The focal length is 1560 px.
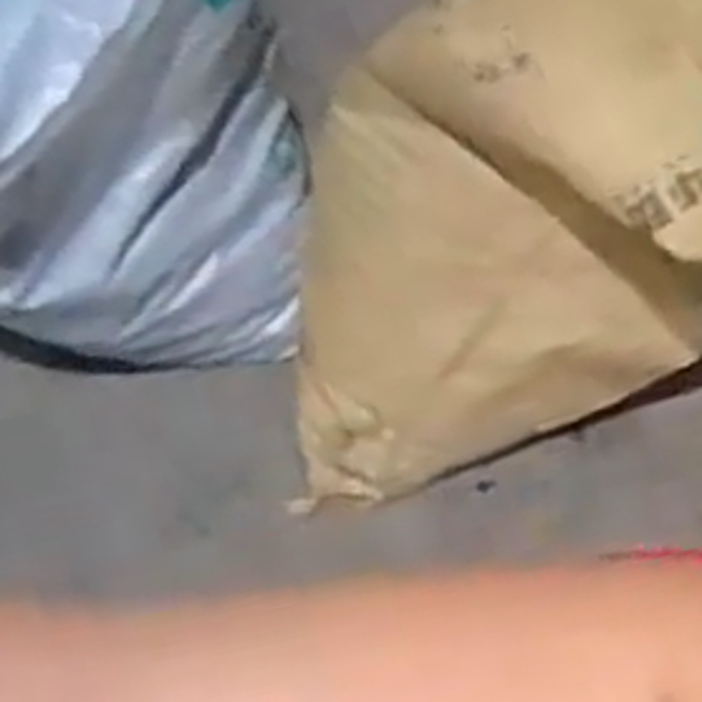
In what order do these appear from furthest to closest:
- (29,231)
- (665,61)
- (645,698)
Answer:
(29,231) > (665,61) > (645,698)

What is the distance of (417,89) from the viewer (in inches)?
48.43

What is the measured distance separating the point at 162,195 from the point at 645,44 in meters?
0.400

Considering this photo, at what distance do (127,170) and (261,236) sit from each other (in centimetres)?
20.6

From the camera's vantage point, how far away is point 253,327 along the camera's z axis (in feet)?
4.628

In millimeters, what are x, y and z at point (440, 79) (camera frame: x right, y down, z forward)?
(70, -212, 1212)

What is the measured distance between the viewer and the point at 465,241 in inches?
51.07

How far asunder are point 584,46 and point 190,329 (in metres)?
0.432

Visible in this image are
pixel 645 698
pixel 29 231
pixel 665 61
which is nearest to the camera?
pixel 645 698

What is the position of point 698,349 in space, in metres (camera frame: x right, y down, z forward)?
(0.282, -0.001, 1.264)

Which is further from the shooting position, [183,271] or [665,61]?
[183,271]

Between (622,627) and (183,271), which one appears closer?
(622,627)

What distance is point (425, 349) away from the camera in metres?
1.357

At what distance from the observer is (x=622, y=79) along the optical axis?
1.148 metres

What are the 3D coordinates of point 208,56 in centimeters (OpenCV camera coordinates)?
(-11.4, -23.5, 124.1)

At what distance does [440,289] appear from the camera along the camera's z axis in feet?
4.372

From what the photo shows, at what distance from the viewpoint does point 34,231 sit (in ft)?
4.076

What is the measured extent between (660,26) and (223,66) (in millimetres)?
358

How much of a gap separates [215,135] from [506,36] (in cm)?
26.7

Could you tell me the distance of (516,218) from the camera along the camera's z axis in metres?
1.259

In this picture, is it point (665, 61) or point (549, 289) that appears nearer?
point (665, 61)

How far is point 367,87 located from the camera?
49.54 inches

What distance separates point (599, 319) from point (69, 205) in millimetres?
432
